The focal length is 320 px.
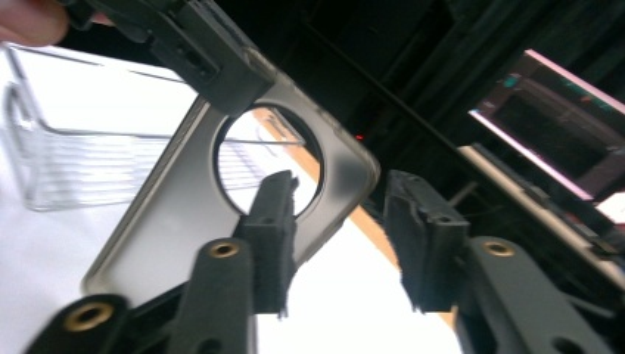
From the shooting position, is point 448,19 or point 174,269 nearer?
point 174,269

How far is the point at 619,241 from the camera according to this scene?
54.57 inches

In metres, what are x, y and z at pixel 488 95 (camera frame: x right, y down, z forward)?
(0.812, -0.375, 1.463)

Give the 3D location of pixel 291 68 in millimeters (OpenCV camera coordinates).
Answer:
(-97, -506, 1498)

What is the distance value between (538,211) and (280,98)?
122.6cm

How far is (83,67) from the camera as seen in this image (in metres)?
0.369

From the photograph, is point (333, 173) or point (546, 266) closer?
point (333, 173)

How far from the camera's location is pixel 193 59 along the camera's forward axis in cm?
11.6

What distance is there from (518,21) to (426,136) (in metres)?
1.074

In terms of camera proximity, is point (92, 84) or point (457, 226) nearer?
point (457, 226)

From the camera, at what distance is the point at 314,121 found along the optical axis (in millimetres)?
122

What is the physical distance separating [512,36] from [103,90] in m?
1.922

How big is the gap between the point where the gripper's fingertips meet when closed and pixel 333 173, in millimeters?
13

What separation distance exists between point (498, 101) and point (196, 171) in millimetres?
1626

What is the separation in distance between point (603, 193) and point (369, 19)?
124.3 centimetres

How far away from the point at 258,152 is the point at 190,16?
352 millimetres

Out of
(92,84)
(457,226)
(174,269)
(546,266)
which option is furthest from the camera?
(546,266)

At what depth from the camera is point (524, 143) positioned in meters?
1.416

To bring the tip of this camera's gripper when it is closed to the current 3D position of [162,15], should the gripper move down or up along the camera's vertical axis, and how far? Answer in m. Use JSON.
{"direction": "up", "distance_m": 0.060}

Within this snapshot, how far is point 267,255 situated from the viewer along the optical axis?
0.063 m

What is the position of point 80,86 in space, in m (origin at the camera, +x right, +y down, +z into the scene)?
(-0.249, -0.097, 0.342)

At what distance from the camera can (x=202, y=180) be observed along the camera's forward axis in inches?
5.24

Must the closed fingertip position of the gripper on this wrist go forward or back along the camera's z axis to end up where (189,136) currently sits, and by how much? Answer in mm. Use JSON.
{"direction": "forward", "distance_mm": 22}

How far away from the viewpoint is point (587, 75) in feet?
4.769

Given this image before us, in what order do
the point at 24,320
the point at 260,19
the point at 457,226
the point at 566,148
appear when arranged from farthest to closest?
the point at 566,148, the point at 260,19, the point at 24,320, the point at 457,226

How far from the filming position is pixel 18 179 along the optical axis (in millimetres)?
233

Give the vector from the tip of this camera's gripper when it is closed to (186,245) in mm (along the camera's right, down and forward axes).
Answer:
(-57, 20, 11)
